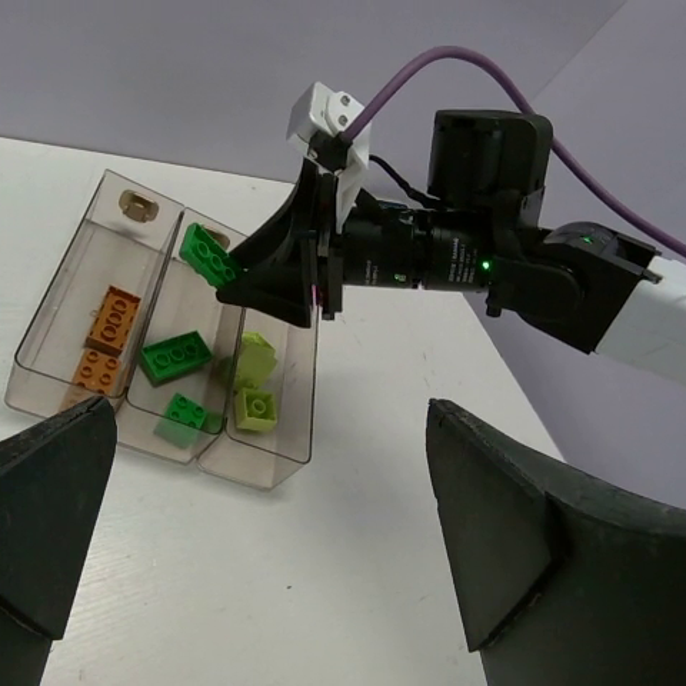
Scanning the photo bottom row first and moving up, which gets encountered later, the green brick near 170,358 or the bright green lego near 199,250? the bright green lego
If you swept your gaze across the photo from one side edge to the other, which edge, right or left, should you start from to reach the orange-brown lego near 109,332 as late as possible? right
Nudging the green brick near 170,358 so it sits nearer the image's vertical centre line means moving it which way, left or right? right
